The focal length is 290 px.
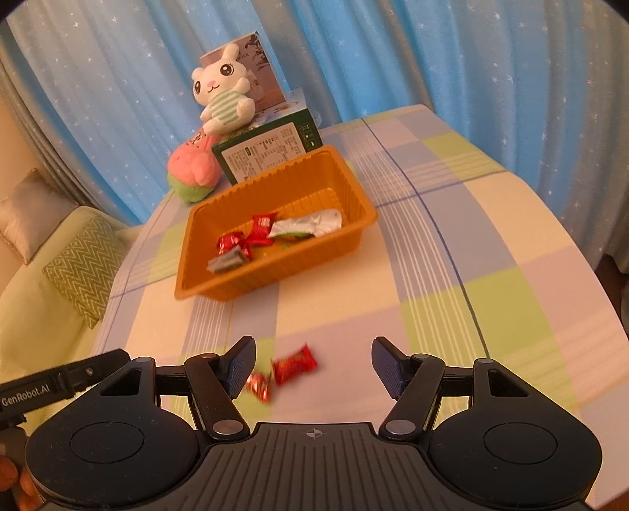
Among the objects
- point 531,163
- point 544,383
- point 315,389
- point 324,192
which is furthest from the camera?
point 531,163

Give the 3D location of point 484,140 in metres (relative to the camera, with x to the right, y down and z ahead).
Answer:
(0.518, -0.401, 0.722)

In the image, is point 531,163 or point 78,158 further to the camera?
point 78,158

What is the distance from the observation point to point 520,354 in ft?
0.714

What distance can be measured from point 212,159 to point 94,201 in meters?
1.144

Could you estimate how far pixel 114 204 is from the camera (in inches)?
49.79

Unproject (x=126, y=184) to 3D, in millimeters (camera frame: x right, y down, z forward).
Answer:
(-908, -425, 1170)

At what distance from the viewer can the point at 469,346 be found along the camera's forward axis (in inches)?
9.68

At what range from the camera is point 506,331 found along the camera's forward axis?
238 millimetres

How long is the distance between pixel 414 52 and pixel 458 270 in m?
0.591

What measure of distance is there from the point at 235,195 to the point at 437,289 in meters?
0.352

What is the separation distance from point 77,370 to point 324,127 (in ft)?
2.545

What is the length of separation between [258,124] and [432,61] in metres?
0.509

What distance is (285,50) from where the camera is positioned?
1.903 ft

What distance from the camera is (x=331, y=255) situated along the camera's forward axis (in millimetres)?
369

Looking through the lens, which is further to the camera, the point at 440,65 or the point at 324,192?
the point at 440,65

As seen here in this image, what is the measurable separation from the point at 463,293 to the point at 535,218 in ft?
0.536

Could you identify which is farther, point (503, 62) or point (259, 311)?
point (503, 62)

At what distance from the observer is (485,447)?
45 mm

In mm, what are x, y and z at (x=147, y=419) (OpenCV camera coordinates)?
(-38, 34, 53)

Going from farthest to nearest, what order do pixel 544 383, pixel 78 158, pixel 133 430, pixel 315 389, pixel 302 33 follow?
pixel 78 158 > pixel 302 33 > pixel 315 389 > pixel 544 383 > pixel 133 430

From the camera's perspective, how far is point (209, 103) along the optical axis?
491 millimetres

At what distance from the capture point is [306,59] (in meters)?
0.602
